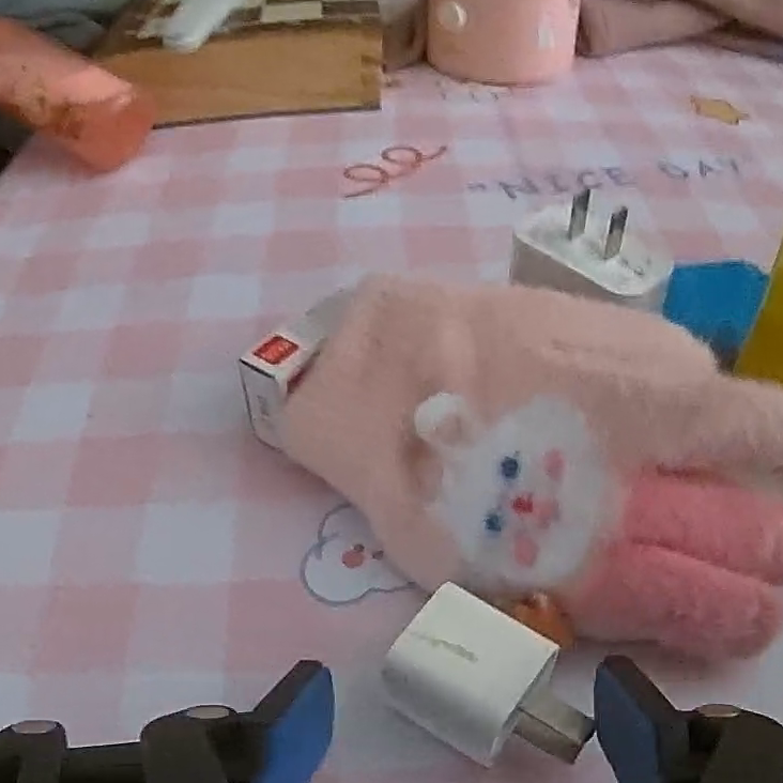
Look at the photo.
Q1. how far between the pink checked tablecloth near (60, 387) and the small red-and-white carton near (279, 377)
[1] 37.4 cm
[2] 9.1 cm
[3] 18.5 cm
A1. [2] 9.1 cm

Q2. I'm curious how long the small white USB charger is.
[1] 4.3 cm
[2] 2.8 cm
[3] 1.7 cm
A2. [1] 4.3 cm

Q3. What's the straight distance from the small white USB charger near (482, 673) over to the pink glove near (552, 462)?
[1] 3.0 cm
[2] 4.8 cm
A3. [2] 4.8 cm

